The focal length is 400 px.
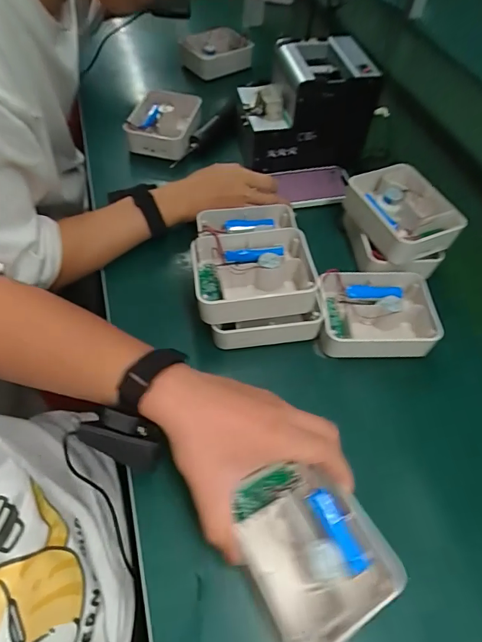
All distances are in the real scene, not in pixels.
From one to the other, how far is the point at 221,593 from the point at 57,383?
0.236 meters

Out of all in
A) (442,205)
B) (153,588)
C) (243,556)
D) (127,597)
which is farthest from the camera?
(442,205)

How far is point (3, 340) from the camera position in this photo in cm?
35.4

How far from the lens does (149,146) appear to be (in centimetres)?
64.1

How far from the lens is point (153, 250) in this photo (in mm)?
541

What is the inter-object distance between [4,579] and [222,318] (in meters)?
0.278

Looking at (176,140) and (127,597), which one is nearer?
(127,597)

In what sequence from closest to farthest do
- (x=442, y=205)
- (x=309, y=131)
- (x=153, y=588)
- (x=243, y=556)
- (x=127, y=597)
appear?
(x=243, y=556) < (x=153, y=588) < (x=127, y=597) < (x=442, y=205) < (x=309, y=131)

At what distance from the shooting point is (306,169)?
635mm

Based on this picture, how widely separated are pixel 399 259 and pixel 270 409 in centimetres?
27.3

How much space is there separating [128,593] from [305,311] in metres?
0.337

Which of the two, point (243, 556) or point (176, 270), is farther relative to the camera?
point (176, 270)

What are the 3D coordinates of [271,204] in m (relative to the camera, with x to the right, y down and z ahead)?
(0.042, -0.161, 0.547)

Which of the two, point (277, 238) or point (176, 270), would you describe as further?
point (176, 270)

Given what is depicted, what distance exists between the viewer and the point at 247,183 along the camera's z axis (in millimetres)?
538

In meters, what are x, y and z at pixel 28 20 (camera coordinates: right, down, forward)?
(-0.206, -0.291, 0.385)

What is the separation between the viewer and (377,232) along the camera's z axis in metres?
0.495

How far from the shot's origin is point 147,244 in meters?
0.538

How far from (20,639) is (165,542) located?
11.8cm

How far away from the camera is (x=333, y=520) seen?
1.103 feet

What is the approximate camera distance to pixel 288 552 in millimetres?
310

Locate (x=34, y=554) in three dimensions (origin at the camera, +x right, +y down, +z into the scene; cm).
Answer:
(-16.3, 18.5, 31.5)

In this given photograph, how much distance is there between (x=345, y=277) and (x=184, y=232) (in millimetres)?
224
